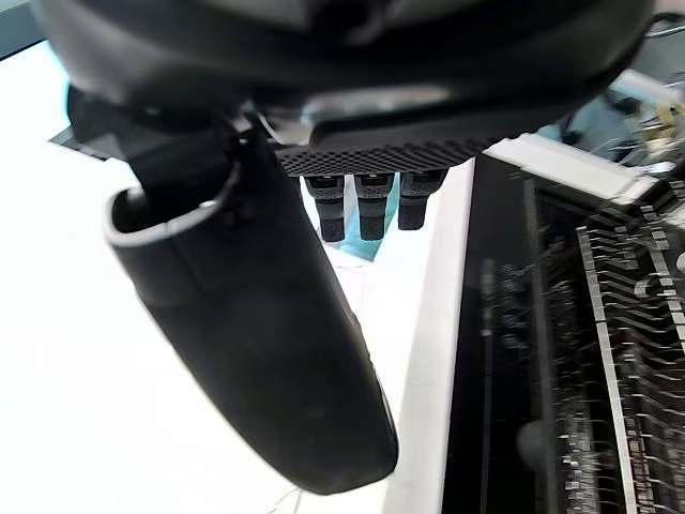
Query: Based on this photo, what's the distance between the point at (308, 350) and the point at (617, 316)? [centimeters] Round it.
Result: Around 47 cm.
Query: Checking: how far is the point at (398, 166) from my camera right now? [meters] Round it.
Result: The depth is 0.09 m.
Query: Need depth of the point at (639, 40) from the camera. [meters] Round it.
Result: I'd estimate 0.05 m.
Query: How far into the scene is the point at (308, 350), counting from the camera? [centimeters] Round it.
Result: Close to 6 cm.
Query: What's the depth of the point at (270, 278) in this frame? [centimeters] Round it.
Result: Around 6 cm.
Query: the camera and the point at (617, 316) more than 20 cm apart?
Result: Yes
